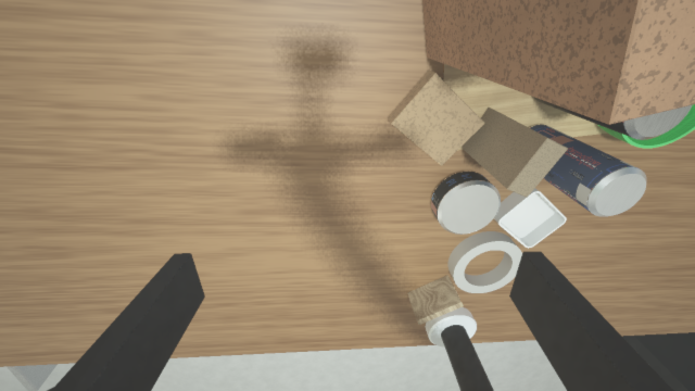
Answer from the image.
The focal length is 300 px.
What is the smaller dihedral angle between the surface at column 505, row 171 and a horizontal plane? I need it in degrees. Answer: 90 deg
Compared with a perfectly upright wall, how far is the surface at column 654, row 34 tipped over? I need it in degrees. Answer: 90 deg
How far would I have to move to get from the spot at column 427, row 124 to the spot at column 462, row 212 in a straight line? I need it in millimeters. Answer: 131 millimeters
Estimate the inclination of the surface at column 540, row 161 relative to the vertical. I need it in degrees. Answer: 90 deg
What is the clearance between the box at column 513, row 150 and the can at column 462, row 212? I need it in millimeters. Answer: 23 millimeters
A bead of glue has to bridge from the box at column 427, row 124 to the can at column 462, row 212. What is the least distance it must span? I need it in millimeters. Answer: 33 millimeters
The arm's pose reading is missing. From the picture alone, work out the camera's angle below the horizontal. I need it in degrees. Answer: 59 deg
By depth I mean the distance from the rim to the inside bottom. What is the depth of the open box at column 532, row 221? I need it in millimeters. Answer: 21 millimeters
